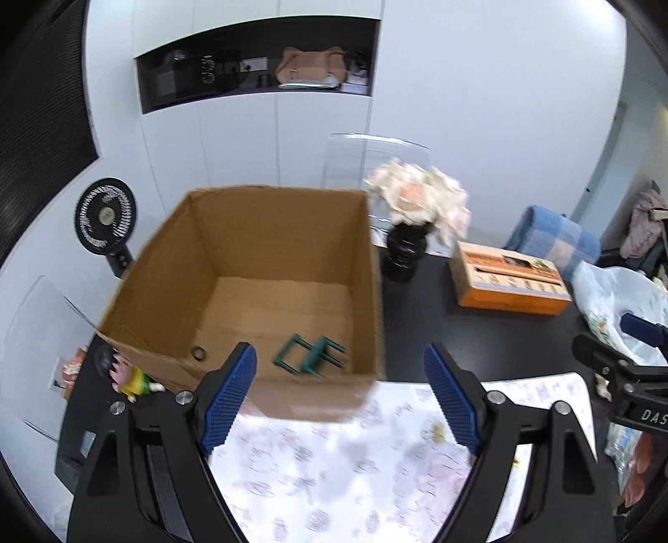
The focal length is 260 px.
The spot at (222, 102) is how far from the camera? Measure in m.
0.924 m

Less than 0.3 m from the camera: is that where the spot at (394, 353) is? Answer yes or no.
No

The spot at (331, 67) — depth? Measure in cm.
103.0 cm

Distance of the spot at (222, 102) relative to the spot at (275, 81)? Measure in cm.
36.9 cm

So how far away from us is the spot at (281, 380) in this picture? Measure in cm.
18.4 cm

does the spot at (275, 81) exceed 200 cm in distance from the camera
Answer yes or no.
No

